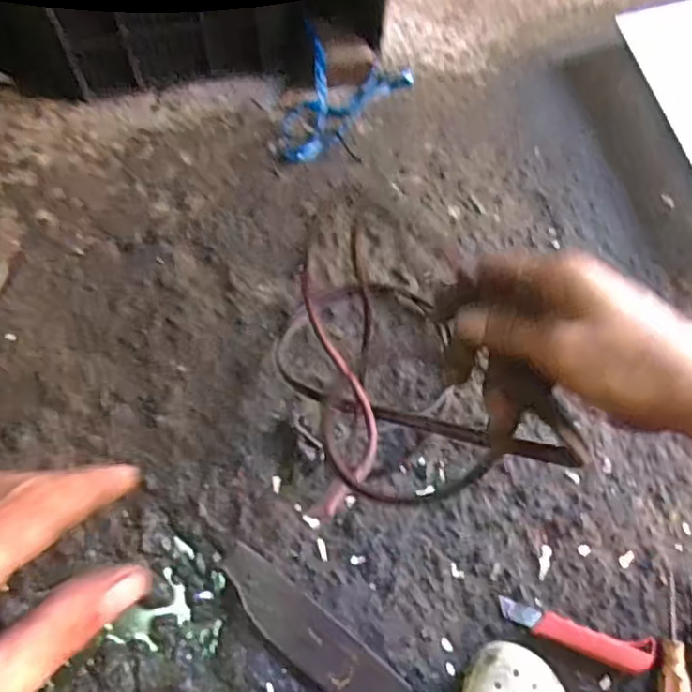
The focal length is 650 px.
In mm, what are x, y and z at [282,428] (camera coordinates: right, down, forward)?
(-73, 96, 748)

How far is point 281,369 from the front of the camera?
0.772m

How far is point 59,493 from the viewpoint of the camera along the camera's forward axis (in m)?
0.216

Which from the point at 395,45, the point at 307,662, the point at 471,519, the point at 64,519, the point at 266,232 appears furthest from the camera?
the point at 395,45

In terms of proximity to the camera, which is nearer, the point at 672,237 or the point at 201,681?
the point at 201,681

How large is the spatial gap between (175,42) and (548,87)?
0.519 metres

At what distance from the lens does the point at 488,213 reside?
851 mm

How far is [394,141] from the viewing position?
891mm

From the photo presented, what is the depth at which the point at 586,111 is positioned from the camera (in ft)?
2.995

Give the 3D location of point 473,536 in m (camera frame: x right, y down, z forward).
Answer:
(0.142, 0.213, 0.721)

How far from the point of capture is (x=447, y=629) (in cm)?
68.5

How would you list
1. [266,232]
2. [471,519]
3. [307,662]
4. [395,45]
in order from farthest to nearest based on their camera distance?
1. [395,45]
2. [266,232]
3. [471,519]
4. [307,662]

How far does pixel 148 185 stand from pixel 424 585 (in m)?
0.607

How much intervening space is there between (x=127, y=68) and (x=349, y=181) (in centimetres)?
32.6

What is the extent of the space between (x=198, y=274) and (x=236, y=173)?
0.152 metres

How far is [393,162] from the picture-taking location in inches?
34.70

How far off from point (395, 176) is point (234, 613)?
1.890 feet

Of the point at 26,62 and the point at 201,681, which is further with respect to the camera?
the point at 26,62

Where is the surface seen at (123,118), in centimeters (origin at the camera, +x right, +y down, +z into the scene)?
(-30.1, -30.7, 87.1)

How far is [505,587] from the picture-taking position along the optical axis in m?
0.702

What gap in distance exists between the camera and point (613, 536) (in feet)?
2.374

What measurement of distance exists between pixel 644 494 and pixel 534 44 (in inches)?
25.63

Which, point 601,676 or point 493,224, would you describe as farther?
point 493,224
